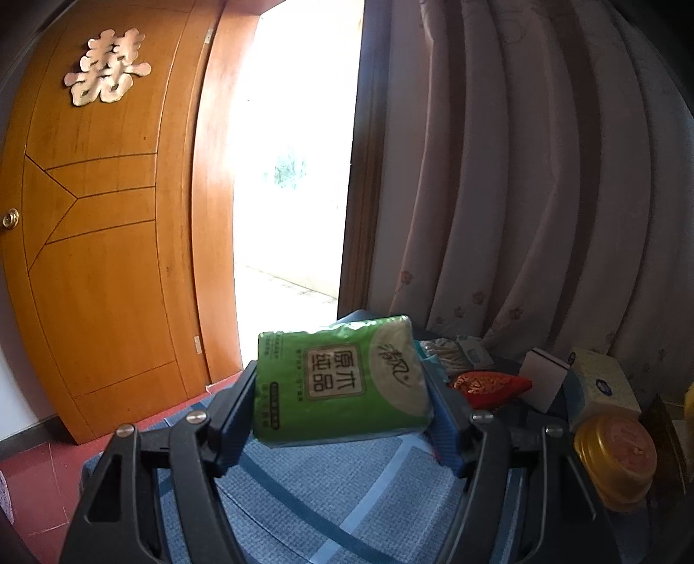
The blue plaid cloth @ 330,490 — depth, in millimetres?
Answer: 146 mm
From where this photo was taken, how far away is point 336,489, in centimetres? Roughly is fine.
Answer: 15 cm
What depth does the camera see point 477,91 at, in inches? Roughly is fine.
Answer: 8 in
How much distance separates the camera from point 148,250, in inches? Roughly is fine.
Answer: 29 in
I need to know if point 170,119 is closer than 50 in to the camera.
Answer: yes
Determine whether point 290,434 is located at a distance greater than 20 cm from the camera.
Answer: no
